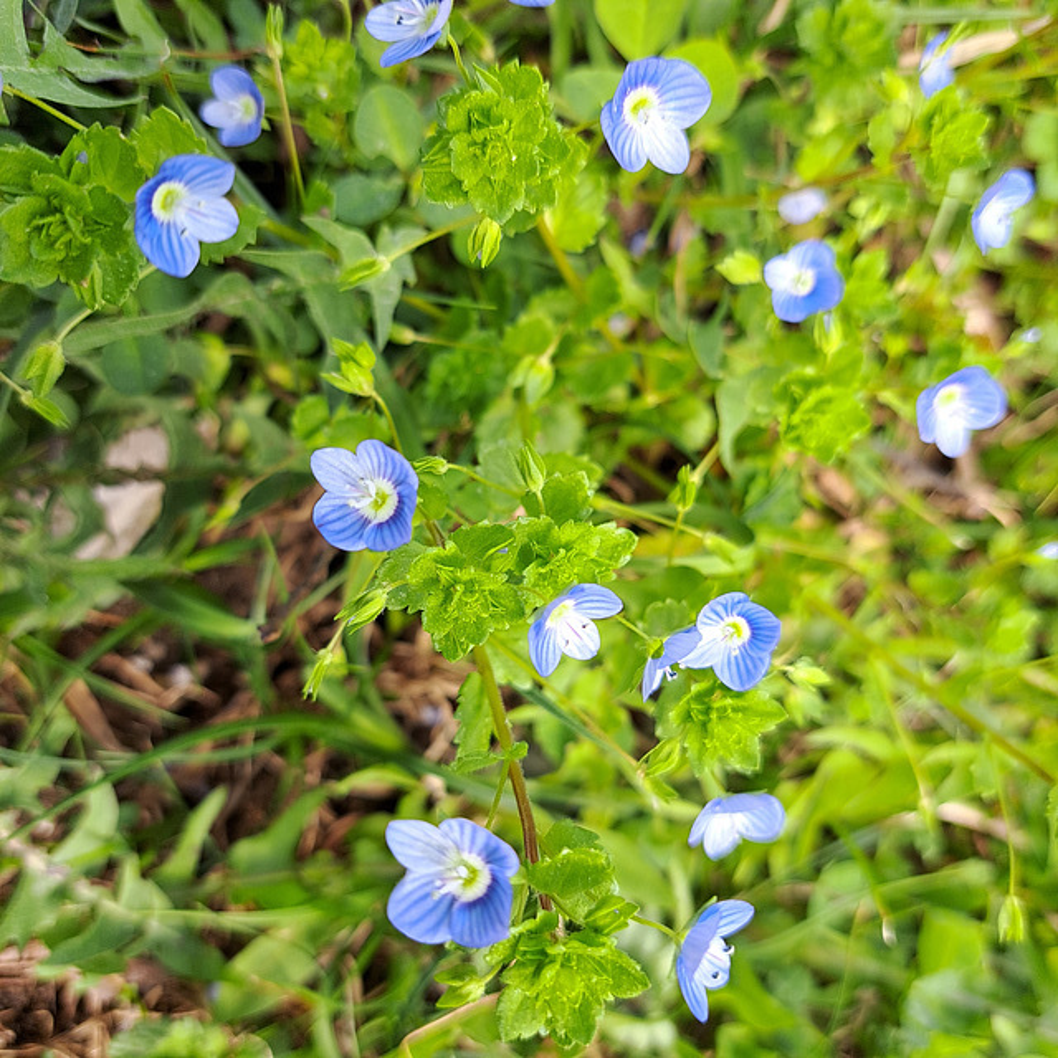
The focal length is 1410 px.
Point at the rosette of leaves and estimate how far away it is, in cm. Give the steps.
Position in the image: (501, 147)
Edge pixels: (485, 215), (519, 65)
Apparent span = sqrt((519 - 485)^2 + (215 - 65)^2) = 154 px
True span ≈ 1.2 cm
Distance from the camera = focal length * true span / apparent span = 1410 * 1.2 / 154 = 11.0 cm
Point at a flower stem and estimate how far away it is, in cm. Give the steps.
Position in the image: (506, 746)
Edge pixels: (480, 647), (549, 908)
Apparent span = sqrt((549 - 480)^2 + (908 - 647)^2) = 270 px
True span ≈ 2.3 cm
Distance from the camera = focal length * true span / apparent span = 1410 * 2.3 / 270 = 12.0 cm
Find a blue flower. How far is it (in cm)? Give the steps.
Position in the image: (452, 883)
Edge pixels: (397, 820), (500, 939)
Apparent span = sqrt((500 - 397)^2 + (939 - 820)^2) = 157 px
True span ≈ 1.3 cm
Distance from the camera = focal length * true span / apparent span = 1410 * 1.3 / 157 = 11.7 cm
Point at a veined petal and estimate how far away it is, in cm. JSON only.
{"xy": [481, 845], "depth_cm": 11.0}
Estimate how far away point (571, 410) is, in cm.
15.0
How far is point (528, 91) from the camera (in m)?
0.112
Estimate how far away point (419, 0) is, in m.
0.125
